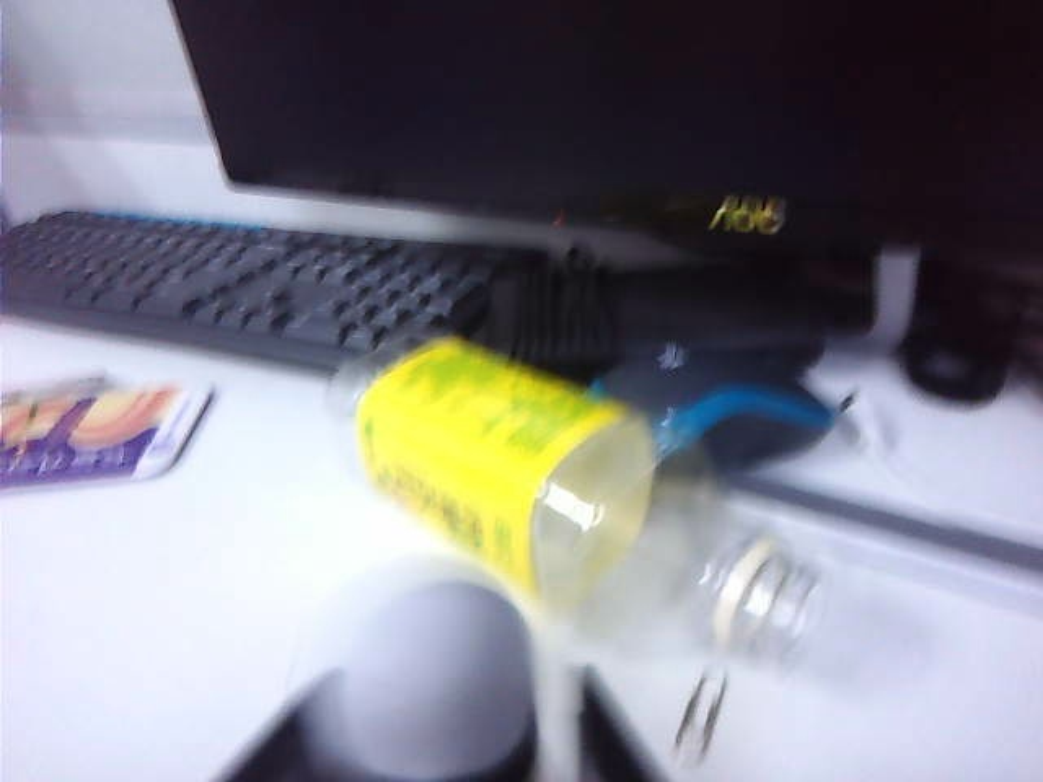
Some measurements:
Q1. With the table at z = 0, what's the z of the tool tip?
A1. roughly 4.1 in

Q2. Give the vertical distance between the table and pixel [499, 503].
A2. roughly 1.8 in

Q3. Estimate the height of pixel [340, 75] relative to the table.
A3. roughly 5.3 in

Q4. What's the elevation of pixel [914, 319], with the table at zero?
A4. roughly 1.0 in

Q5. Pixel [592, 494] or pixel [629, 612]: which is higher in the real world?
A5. pixel [592, 494]

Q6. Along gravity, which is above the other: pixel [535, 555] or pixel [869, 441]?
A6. pixel [535, 555]

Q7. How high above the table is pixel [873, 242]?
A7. roughly 3.3 in

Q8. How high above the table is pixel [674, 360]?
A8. roughly 1.8 in

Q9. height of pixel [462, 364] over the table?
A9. roughly 2.2 in

